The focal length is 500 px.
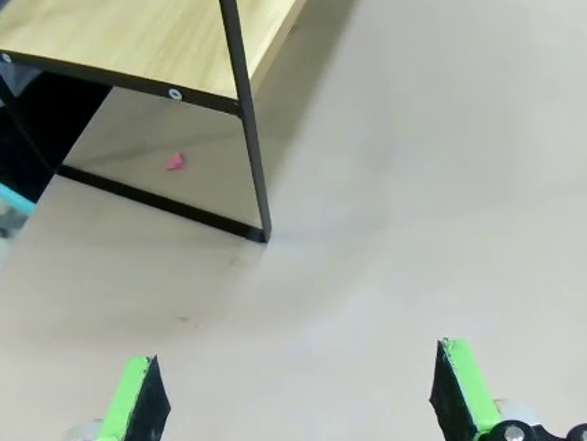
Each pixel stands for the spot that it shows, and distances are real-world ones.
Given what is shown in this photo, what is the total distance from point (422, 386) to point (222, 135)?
0.257 m

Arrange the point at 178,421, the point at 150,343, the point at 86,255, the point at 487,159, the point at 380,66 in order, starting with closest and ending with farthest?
the point at 178,421, the point at 150,343, the point at 86,255, the point at 487,159, the point at 380,66

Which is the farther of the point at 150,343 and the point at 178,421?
the point at 150,343

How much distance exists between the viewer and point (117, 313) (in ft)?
1.151

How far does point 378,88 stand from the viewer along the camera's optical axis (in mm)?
439

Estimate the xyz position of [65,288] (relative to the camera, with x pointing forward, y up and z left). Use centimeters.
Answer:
(36.0, -5.4, 17.7)

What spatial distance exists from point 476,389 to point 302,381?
228 mm

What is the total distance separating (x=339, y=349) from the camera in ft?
1.103

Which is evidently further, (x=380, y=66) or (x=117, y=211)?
(x=380, y=66)

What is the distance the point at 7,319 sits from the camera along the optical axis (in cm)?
34.8

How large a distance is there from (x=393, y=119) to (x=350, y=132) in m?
0.041

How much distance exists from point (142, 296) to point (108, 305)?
2.8 centimetres

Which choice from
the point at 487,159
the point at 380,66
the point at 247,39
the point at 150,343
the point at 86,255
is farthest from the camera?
the point at 380,66

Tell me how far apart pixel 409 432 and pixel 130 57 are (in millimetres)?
288

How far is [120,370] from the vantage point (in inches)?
13.01

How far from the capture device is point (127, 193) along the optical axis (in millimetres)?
394

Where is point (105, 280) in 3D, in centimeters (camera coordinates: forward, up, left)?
(36.3, -4.6, 14.3)

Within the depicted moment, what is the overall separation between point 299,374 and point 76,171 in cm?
25.4

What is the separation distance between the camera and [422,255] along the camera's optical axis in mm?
366

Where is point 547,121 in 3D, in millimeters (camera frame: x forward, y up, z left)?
(420, 90, -237)

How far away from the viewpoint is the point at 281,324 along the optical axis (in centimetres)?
34.5

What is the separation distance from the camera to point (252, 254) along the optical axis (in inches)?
14.59

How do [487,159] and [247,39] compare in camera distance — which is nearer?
[247,39]
